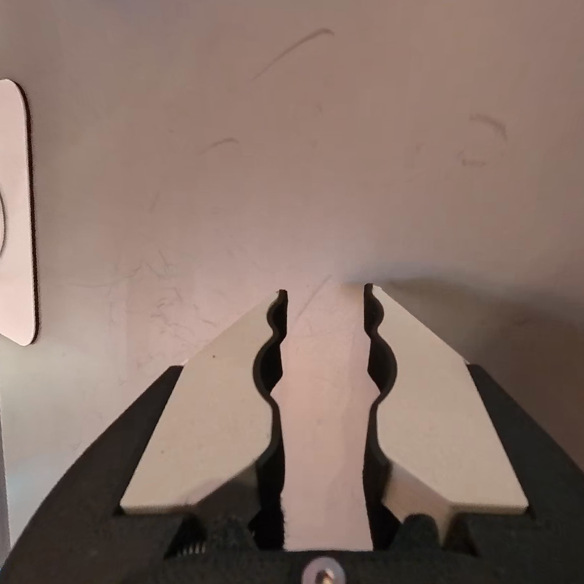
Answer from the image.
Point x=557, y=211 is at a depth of 11.8 centimeters.
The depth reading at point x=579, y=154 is 11.4 centimeters.
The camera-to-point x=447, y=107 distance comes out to 13.9 centimeters.
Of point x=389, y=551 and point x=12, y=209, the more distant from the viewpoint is point x=12, y=209.
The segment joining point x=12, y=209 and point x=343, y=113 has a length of 32.6 centimeters.
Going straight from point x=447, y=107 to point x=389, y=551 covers 14.7 centimeters.
